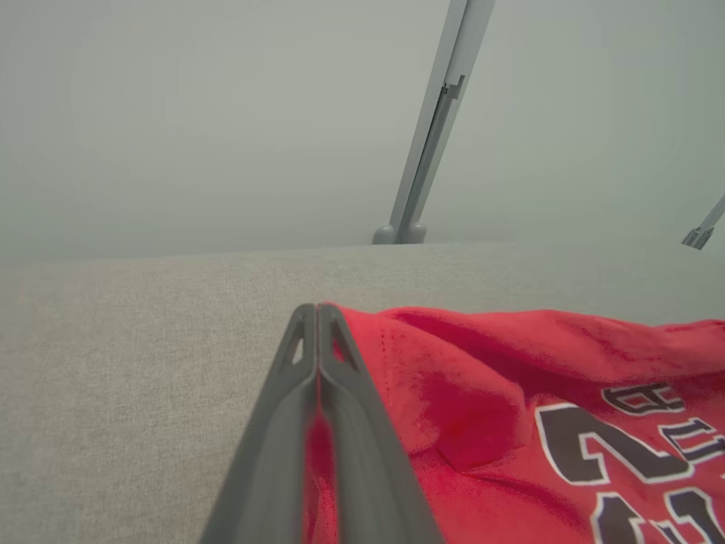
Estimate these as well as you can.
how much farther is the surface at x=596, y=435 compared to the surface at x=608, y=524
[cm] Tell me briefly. Around 3.7 centimetres deeper.
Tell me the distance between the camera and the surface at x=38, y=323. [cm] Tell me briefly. Roughly 21.4 centimetres.
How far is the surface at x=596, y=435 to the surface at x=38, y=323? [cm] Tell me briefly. My estimate is 34.4 centimetres.
